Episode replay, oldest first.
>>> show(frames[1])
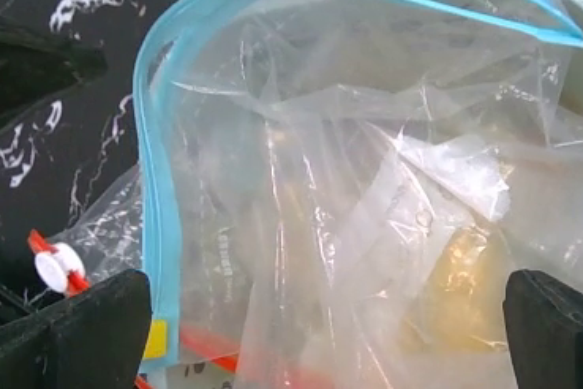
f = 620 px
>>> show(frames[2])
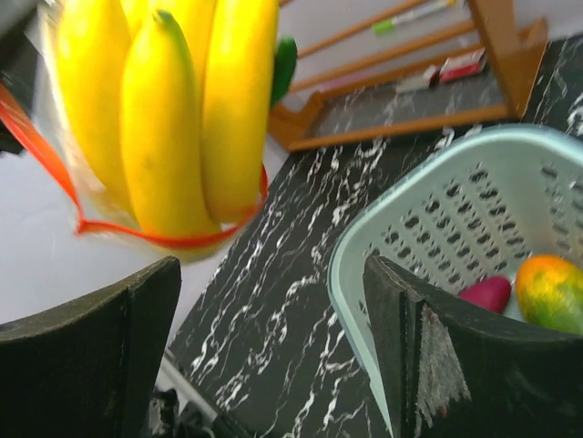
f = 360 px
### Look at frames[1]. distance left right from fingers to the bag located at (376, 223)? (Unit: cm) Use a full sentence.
The lateral offset of the bag located at (376, 223) from the gripper fingertips is 1.5 cm to the right.

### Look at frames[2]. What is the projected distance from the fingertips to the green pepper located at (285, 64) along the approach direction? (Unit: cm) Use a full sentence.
Projected onto the approach axis, the distance from the fingertips to the green pepper located at (285, 64) comes to 9.5 cm.

